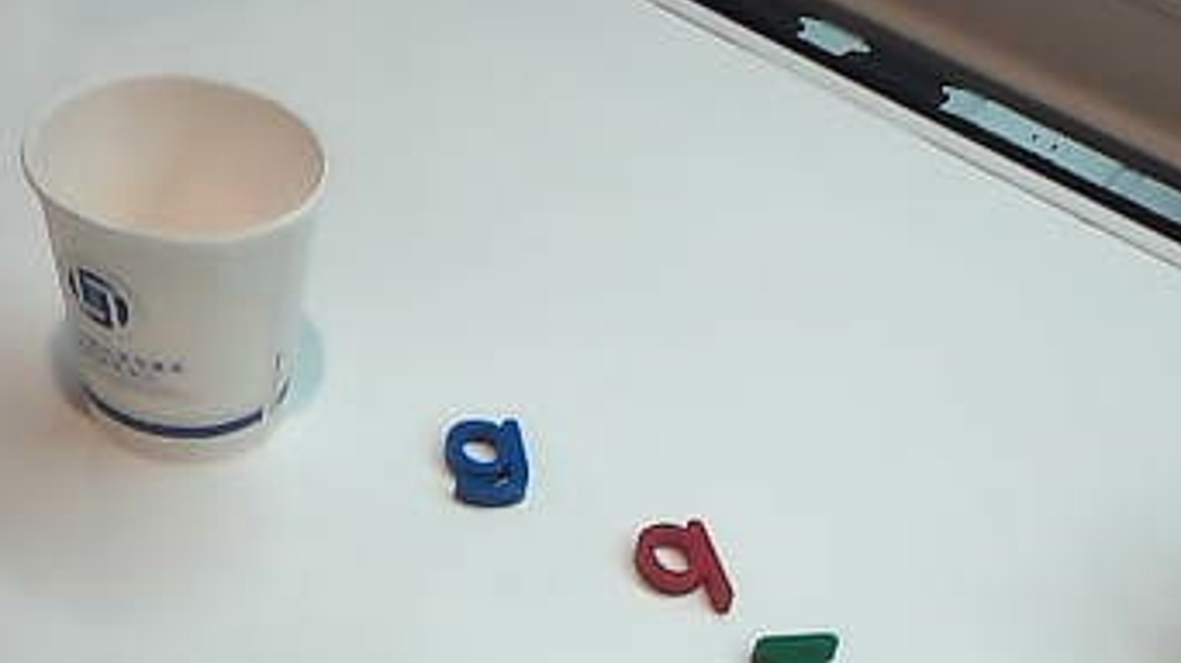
Longest side of the cup at <177, 271> — how long?
A: 1.9 in
B: 3.8 in
B: 3.8 in
depth from camera for the cup at <177, 271>
A: 47.7 in
B: 22.0 in
C: 15.0 in
D: 32.4 in
C: 15.0 in
